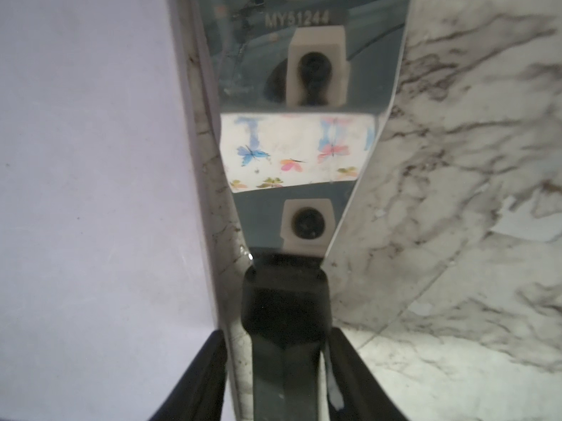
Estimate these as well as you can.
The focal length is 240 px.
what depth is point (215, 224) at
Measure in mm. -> 97 millimeters
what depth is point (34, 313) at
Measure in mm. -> 120 millimeters
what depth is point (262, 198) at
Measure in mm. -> 77 millimeters
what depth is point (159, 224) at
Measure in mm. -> 97 millimeters
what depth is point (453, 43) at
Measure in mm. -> 70 millimeters
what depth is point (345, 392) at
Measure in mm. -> 73 millimeters
